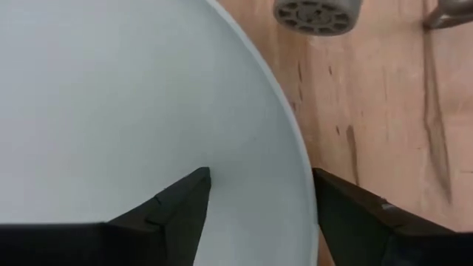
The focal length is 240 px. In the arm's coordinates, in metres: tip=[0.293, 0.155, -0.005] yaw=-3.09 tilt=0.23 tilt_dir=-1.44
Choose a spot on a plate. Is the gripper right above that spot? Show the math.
Plate: at (111, 97)
Going straight down, the gripper lands at: (261, 174)
Error right in the image ≈ -0.069 m
Error up in the image ≈ 0.035 m
Image right, in the arm's axes = (cos(yaw), sin(yaw)) = (cos(-3.09), sin(-3.09)) = (-0.999, -0.052)
Image up, in the arm's axes = (-sin(yaw), cos(yaw)) = (0.052, -0.999)
Move = error right × image right + error up × image up = -0.069 × (-0.999, -0.052) + 0.035 × (0.052, -0.999) = (0.071, -0.031) m
Target = tip + move = (0.293, 0.155) + (0.071, -0.031) = (0.364, 0.124) m
Length of the move = √(0.071² + (-0.031)²) = 0.077 m
Lined up (within 0.02 m)? 0.077 ≥ 0.02, so no
